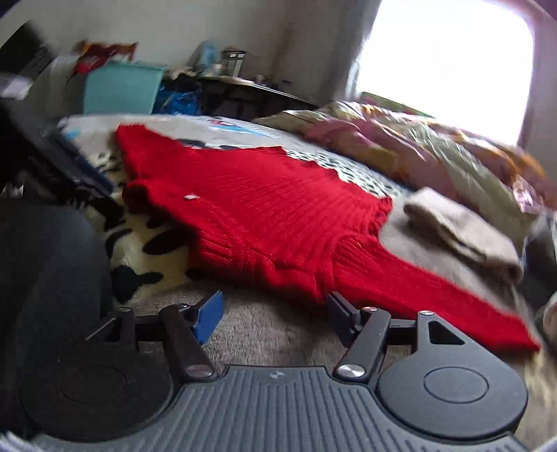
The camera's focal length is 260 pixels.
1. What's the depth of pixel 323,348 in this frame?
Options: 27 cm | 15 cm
15 cm
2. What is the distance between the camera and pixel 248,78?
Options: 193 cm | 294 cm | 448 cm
193 cm
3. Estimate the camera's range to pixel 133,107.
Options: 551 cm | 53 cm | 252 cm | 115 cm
115 cm
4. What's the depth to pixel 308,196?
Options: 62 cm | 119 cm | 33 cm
33 cm
